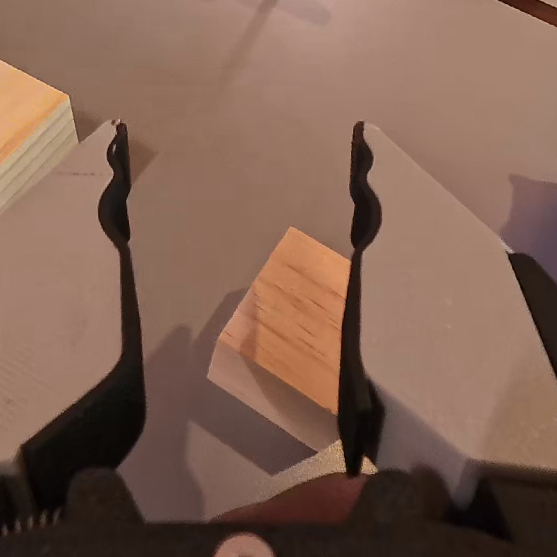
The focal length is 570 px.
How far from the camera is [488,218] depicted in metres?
0.288

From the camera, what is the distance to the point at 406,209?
0.337ft

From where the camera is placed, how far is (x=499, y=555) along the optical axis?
0.190 ft

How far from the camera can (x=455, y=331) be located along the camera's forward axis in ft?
0.270

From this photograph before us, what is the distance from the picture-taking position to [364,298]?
8.6 centimetres

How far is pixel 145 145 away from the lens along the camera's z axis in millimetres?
270

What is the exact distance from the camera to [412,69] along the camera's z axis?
322mm
